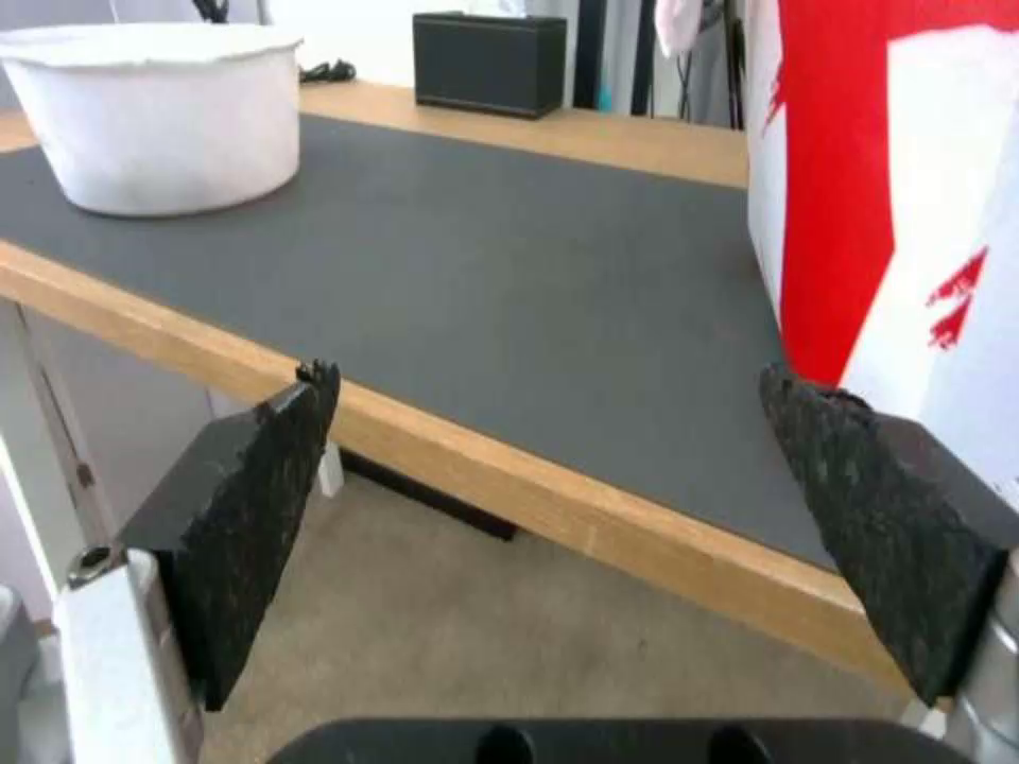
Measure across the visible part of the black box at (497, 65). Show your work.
Actual size ≈ 22.6 cm
Edge pixels: (415, 61), (564, 69)
Size in pixels = sqrt((564 - 415)^2 + (69 - 61)^2) = 149 px
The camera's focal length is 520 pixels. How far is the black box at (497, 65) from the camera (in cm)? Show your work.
Distance = focal length * actual size / size in pixels = 520 * 22.6 / 149 = 78.9 cm
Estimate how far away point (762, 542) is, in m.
0.23
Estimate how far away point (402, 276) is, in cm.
38.7
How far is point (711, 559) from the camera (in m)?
0.24
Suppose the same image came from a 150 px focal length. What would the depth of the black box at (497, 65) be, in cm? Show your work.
Distance = focal length * actual size / size in pixels = 150 * 22.6 / 149 = 22.8 cm
